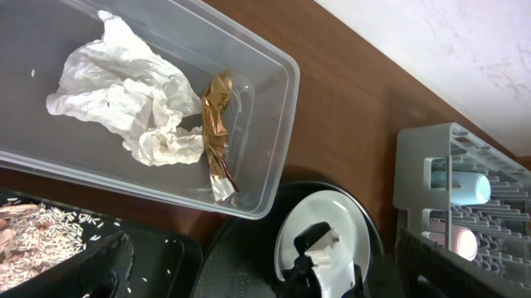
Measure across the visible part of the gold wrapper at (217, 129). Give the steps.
Actual span ≈ 15.1 cm
Edges: (215, 77), (221, 200)
Apparent span = √((221 - 215)² + (200 - 77)²) = 123 px
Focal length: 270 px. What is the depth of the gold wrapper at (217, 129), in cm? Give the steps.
Distance from the camera = focal length · actual span / apparent span = 270 · 15.1 / 123 = 33.1 cm
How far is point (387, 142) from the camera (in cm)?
55.8
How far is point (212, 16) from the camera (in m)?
0.274
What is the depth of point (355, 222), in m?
0.455
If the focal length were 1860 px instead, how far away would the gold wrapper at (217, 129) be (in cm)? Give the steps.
Distance from the camera = focal length · actual span / apparent span = 1860 · 15.1 / 123 = 228.3 cm
